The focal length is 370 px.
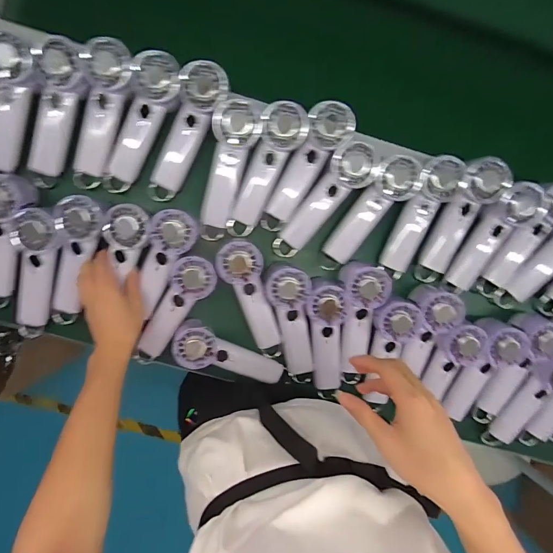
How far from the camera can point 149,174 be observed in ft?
1.816

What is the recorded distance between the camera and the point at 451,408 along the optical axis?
62.5 centimetres

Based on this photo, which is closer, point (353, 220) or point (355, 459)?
point (355, 459)

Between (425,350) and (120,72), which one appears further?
(425,350)

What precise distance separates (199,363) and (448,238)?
42.8 cm

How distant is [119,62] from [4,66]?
6.11 inches

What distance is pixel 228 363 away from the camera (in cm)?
56.9

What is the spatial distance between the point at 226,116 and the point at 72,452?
1.490 feet

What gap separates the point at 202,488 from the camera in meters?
0.387

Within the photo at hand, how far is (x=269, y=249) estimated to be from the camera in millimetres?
583

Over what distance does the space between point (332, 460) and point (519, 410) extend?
1.369 ft

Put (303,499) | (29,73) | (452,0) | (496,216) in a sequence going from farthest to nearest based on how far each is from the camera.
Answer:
(452,0)
(496,216)
(29,73)
(303,499)

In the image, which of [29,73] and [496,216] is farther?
[496,216]

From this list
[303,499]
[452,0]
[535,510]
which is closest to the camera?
[303,499]

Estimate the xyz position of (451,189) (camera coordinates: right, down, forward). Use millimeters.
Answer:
(252, -125, 563)

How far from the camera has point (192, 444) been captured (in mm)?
433

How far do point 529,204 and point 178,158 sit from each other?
51.3 cm

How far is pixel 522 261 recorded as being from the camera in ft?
1.992

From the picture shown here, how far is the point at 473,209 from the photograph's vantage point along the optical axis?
1.922 feet

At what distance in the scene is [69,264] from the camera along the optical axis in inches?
21.00

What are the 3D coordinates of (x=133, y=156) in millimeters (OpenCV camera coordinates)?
(-210, -175, 541)

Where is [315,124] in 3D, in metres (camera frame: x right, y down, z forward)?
(0.052, -0.208, 0.529)

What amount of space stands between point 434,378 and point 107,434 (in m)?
0.489
